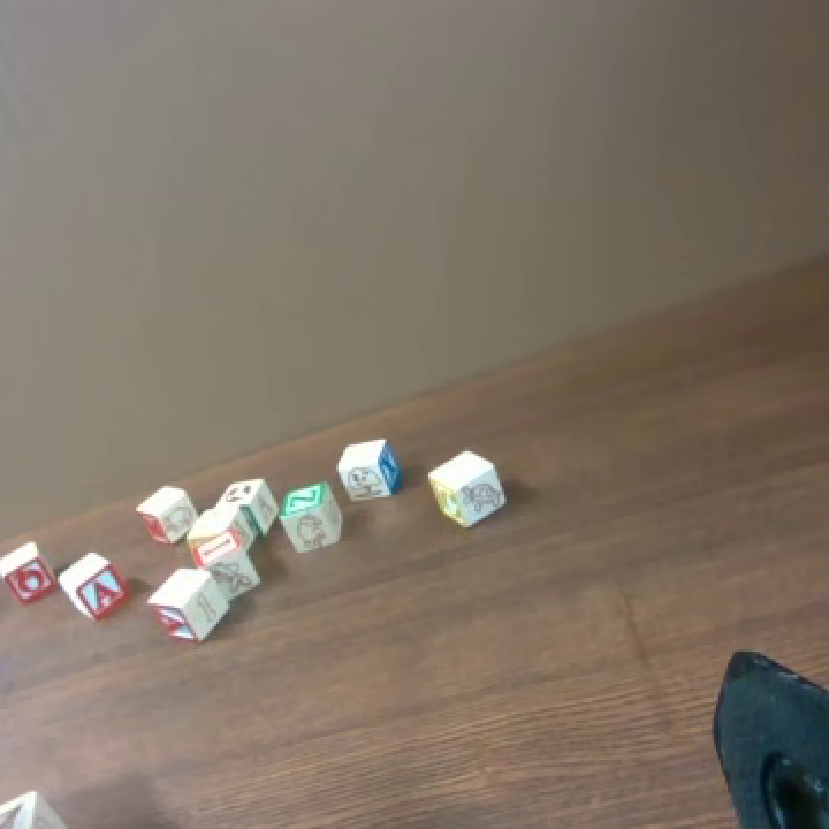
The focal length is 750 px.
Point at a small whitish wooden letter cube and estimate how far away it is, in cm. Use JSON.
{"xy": [464, 480], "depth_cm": 44.4}
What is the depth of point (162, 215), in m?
0.577
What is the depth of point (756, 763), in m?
0.086
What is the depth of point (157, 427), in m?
0.654
